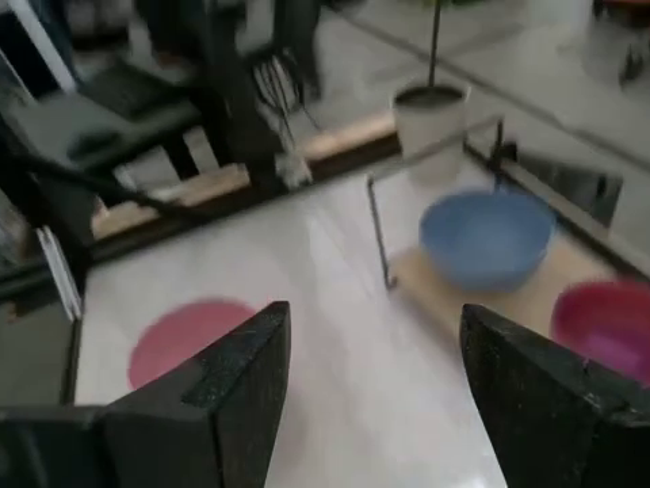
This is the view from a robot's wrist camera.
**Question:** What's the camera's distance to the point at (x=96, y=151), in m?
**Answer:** ~1.018 m

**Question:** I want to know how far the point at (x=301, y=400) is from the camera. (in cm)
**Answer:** ~52.2 cm

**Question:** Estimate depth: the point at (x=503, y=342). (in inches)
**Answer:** ~3.2 in

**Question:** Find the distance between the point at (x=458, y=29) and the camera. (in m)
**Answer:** ~3.759 m

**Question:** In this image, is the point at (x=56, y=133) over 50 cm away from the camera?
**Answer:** Yes

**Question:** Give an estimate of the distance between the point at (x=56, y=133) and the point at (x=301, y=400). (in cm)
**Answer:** ~103.6 cm

